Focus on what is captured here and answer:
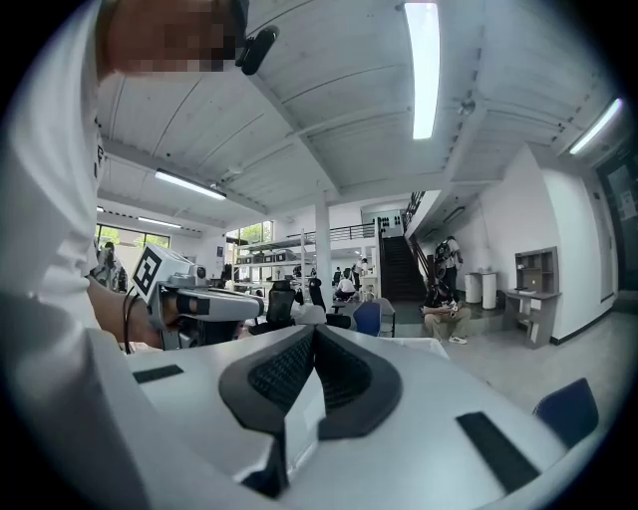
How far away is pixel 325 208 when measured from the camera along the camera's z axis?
3.071 metres

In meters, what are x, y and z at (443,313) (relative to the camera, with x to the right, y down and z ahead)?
(1.922, 0.968, 1.843)

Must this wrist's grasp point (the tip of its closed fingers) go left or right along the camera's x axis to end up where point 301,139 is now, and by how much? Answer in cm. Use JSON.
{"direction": "left", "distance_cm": 20.4}

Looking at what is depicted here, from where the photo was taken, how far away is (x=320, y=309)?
2077 millimetres

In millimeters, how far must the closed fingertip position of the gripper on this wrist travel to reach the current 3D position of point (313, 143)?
2230

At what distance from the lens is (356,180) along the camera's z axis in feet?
8.725

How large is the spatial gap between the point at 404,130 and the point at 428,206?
8.076ft

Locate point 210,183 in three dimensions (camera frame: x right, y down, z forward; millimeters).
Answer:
(-2012, -1251, 2278)

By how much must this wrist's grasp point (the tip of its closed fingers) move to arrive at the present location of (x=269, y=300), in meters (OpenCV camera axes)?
(-0.854, 0.795, 2.337)

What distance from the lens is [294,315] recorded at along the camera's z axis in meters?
2.198

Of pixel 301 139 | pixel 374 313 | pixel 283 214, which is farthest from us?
pixel 283 214

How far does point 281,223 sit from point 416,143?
5575 millimetres

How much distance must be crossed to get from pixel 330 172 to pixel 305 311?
7.493 feet

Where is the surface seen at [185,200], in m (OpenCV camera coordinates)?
(-3.130, -1.186, 2.719)

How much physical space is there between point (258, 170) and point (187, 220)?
9.495 ft

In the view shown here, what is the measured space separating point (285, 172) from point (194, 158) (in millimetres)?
1480

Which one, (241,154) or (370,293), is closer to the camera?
(241,154)

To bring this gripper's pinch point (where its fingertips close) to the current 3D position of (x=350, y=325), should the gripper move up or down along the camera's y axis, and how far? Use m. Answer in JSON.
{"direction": "down", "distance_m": 1.152}

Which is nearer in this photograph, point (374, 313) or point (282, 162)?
point (374, 313)

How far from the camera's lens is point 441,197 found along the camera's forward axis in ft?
8.325

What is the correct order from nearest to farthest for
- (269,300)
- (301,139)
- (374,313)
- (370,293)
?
(301,139) < (374,313) < (269,300) < (370,293)

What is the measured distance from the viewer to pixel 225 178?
2.292 metres

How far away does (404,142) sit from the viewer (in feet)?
5.334

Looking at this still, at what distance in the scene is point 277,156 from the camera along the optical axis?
1963 millimetres

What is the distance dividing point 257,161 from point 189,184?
1.100 m

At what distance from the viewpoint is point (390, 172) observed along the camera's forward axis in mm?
2333

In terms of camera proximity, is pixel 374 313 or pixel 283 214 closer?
pixel 374 313
